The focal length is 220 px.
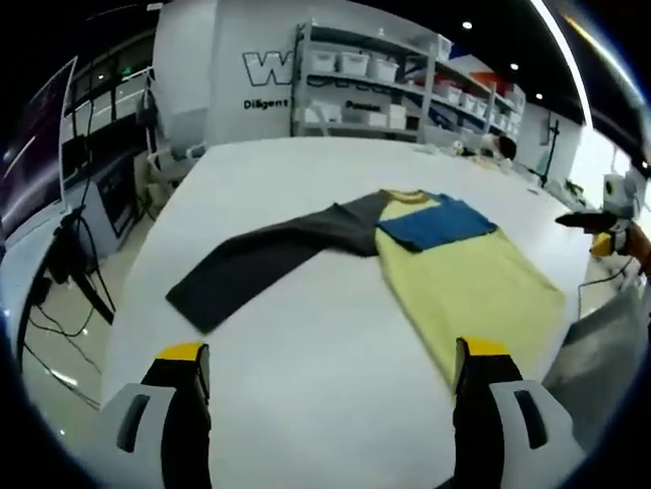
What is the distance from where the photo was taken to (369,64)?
1690 mm

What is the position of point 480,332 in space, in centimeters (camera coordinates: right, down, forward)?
(18.0, 10.6, 19.7)

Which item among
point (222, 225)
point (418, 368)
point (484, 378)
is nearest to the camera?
point (484, 378)

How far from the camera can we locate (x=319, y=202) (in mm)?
415

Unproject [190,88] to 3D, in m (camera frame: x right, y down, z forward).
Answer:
(-1.414, -1.576, 1.407)

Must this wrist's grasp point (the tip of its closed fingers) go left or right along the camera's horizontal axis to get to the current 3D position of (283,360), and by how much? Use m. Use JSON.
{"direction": "left", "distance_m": 0.040}

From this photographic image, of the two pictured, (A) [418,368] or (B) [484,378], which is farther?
(A) [418,368]

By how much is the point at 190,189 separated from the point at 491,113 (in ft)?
13.534

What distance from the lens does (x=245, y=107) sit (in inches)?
78.94

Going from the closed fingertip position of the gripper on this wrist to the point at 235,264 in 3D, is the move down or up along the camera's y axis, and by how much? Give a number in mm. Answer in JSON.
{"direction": "up", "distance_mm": 24}

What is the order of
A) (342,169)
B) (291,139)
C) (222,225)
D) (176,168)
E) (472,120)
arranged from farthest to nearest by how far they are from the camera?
(472,120), (176,168), (291,139), (342,169), (222,225)

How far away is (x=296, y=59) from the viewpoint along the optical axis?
1.808 meters

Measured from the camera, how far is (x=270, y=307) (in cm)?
22.0

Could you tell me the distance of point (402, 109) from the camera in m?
2.126

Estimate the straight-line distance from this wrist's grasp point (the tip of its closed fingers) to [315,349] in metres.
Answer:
0.079

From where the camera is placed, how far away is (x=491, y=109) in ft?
7.489

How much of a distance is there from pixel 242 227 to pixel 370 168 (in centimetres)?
44.4

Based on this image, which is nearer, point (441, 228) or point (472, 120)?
point (441, 228)

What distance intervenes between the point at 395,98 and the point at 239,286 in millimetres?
3253

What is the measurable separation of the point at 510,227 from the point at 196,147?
2.114 meters

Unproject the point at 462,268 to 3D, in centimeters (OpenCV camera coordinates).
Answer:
(20.3, 3.8, 28.7)

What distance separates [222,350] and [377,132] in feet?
10.004

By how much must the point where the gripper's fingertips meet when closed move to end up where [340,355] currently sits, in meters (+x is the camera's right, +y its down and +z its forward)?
(0.012, 0.053, 0.058)

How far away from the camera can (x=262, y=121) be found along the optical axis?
218.4cm

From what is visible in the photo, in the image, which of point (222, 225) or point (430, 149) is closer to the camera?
point (222, 225)

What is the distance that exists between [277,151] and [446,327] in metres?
0.758

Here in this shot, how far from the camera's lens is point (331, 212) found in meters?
0.378
